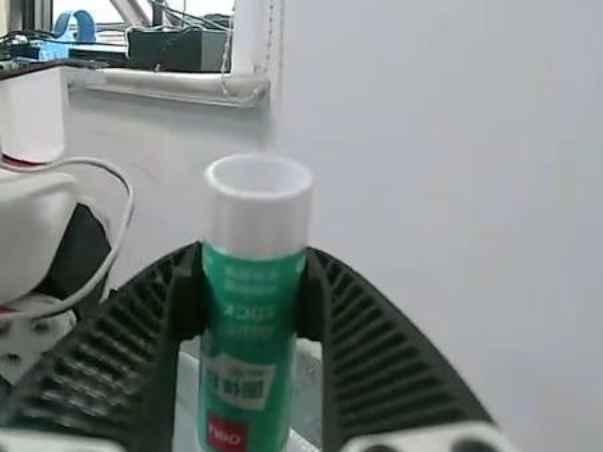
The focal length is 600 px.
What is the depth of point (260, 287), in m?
0.12
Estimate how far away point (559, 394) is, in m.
0.41
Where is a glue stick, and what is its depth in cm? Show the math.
Pixel: (252, 300)
Edge pixels: (210, 304), (297, 308)
Span in pixels = sqrt((297 - 210)^2 + (308 - 304)^2) = 87 px
True span ≈ 1.7 cm
Distance = focal length * true span / span in pixels = 600 * 1.7 / 87 = 11.7 cm
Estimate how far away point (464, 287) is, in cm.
44.6
